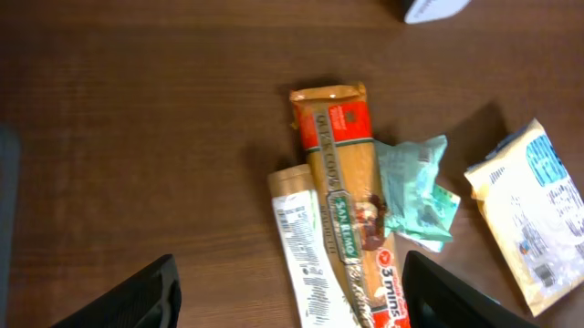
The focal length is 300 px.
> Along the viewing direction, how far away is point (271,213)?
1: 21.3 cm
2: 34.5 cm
2
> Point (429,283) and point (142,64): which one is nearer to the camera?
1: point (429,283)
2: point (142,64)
1
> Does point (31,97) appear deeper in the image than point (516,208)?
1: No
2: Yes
1
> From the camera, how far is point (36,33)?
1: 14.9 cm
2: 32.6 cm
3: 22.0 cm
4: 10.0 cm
2
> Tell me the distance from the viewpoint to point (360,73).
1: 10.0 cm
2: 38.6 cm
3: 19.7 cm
2
